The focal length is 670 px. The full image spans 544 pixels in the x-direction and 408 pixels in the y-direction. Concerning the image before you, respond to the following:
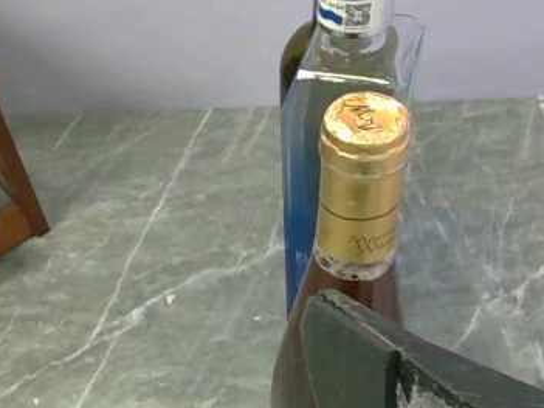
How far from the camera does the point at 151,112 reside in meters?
0.74

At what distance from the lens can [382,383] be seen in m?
0.11

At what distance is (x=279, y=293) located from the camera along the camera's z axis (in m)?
0.57

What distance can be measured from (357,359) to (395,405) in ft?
0.05

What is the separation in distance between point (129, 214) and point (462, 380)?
1.870 feet

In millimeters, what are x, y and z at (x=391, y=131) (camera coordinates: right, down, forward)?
(37, -23, 231)

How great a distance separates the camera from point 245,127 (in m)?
0.72

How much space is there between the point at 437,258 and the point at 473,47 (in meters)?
0.23

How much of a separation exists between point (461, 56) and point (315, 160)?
401 millimetres

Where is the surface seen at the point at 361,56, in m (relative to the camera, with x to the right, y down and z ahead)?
(0.039, -0.068, 0.329)

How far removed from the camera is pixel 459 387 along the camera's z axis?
3.62 inches

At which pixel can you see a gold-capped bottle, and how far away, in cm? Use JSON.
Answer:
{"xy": [360, 194], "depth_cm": 24.4}

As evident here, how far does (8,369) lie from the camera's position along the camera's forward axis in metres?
0.53

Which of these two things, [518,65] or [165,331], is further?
[518,65]

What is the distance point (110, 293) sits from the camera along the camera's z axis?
57.7cm

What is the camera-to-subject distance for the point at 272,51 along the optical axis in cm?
70.3

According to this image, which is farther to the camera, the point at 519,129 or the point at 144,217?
the point at 519,129

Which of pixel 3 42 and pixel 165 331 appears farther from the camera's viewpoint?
pixel 3 42
